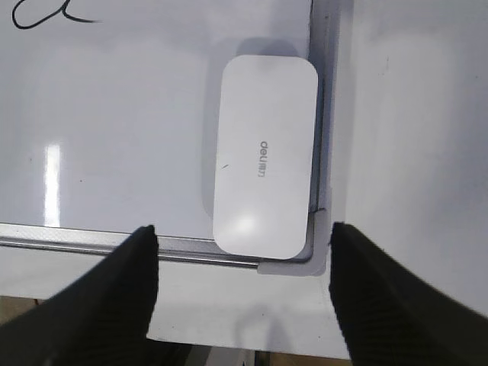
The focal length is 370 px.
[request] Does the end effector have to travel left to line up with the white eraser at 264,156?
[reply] No
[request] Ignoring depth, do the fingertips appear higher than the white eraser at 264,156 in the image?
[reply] No
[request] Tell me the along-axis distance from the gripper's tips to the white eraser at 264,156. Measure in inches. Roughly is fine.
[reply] 5 inches
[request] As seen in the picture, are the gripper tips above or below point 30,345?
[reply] Above
